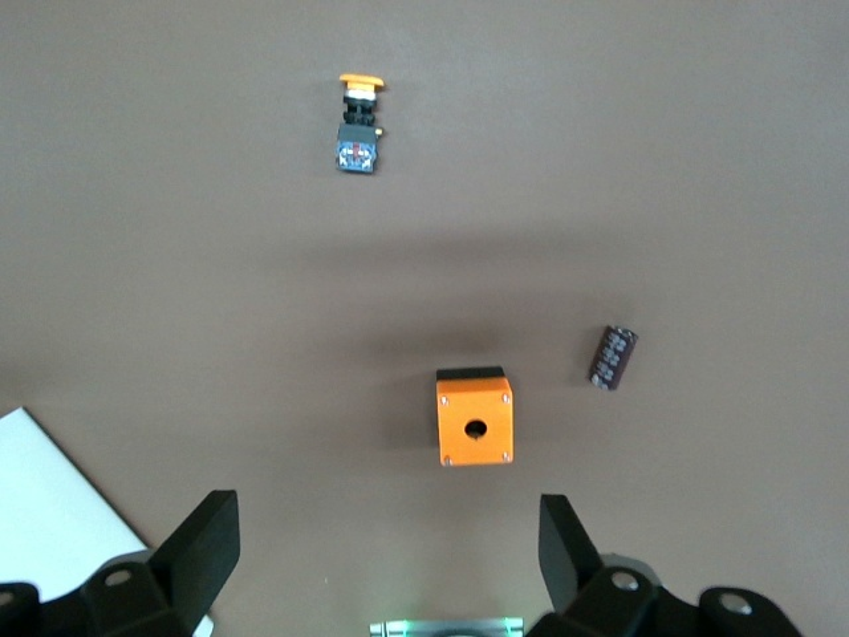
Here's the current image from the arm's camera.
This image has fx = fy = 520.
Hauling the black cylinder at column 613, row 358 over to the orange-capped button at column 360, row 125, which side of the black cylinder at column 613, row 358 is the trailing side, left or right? right
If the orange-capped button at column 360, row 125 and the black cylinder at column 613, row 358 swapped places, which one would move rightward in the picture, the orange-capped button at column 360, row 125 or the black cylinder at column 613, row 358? the orange-capped button
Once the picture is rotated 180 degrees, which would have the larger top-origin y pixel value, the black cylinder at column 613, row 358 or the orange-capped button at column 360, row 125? the orange-capped button
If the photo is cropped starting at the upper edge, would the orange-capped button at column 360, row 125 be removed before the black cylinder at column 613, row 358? yes
